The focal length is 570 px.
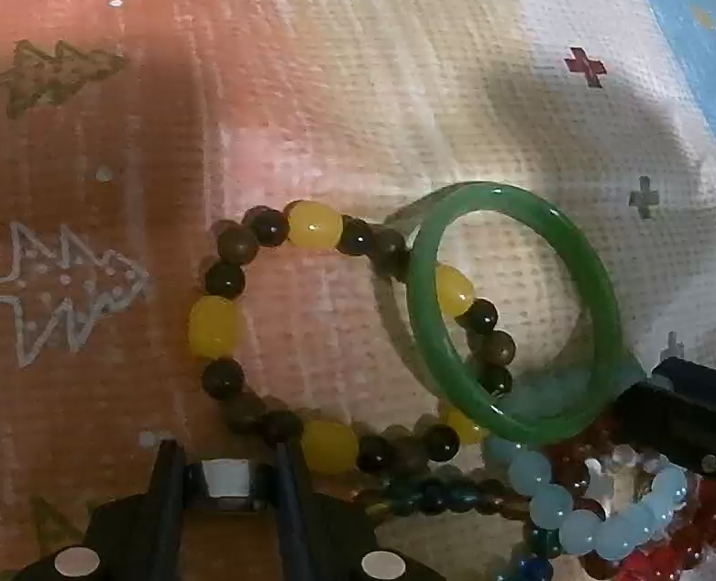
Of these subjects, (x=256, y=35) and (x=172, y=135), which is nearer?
(x=172, y=135)

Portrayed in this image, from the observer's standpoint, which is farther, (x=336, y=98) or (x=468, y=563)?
(x=336, y=98)

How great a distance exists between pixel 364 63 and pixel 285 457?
120 mm

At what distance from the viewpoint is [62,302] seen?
115 mm

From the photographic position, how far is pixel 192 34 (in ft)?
0.491

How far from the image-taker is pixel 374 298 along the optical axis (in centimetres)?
14.2

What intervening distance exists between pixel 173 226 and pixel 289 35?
0.075 m

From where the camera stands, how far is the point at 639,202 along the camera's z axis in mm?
186

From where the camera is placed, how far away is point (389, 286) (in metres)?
0.145

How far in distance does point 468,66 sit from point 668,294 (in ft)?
0.340

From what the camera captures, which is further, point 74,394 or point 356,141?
point 356,141

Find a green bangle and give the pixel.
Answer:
(598,304)

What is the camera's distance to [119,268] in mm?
123

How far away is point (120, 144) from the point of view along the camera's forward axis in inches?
5.16

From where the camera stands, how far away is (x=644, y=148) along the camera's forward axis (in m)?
0.196

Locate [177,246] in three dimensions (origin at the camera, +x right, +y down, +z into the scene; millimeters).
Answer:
(-43, -11, 129)

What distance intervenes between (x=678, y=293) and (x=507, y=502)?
102 mm

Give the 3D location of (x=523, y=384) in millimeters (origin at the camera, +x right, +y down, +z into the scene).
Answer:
(47, 25, 150)
